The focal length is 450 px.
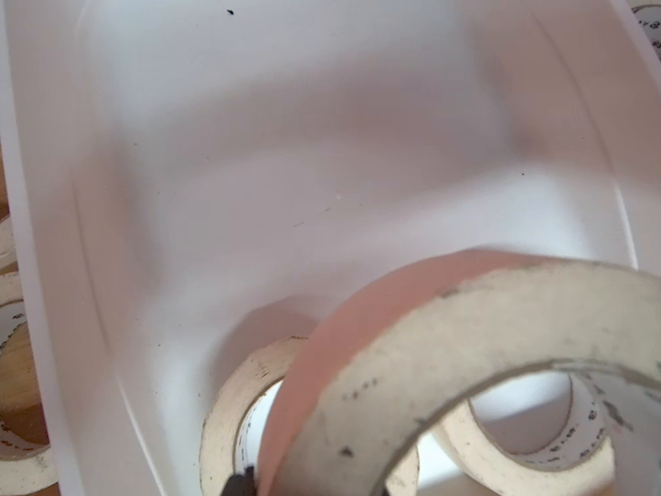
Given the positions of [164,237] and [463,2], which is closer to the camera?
[164,237]

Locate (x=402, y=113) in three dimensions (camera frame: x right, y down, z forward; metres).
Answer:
(0.050, -0.089, 0.321)

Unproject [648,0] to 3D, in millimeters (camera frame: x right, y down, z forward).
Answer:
(219, -160, 325)

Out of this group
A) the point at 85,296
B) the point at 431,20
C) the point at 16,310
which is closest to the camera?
the point at 85,296

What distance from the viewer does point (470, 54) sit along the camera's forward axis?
13.20 inches

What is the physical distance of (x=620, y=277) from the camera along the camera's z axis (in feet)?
0.23

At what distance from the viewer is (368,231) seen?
0.30 metres

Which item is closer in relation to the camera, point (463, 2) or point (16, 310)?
point (16, 310)

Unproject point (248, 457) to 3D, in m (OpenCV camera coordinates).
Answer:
(-0.050, 0.119, 0.268)

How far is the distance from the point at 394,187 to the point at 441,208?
3.4 centimetres

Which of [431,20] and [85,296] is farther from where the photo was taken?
[431,20]

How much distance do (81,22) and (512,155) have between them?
319 mm

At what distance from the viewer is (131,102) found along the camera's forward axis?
31.1 centimetres

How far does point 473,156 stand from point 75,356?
0.27 meters

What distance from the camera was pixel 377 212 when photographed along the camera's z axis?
11.96 inches

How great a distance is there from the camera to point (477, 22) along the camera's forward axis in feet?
1.11

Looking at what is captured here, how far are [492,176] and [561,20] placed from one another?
0.313ft

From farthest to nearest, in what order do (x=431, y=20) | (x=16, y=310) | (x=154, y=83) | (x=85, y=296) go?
(x=431, y=20) > (x=154, y=83) > (x=16, y=310) > (x=85, y=296)

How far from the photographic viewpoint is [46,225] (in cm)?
21.3

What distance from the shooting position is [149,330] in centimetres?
27.5

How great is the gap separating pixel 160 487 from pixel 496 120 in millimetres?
305

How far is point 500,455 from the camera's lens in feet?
0.78

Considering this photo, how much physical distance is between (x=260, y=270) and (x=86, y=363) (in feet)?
0.38
